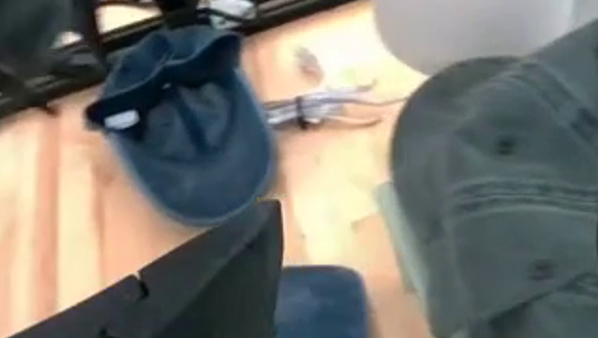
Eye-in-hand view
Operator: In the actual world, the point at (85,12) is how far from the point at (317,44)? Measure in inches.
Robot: 14.8 inches or so.
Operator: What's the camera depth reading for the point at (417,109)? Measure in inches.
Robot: Estimated at 15.7 inches.
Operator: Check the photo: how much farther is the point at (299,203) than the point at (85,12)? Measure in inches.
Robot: by 8.2 inches
